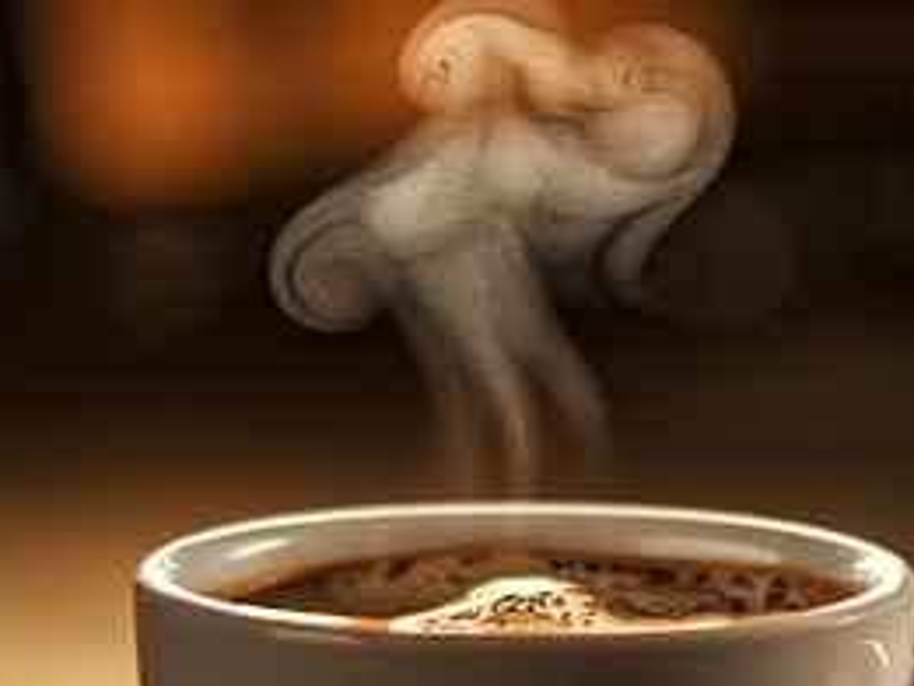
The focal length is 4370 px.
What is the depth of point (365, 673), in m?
0.477
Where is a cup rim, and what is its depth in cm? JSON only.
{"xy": [365, 516], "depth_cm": 53.9}
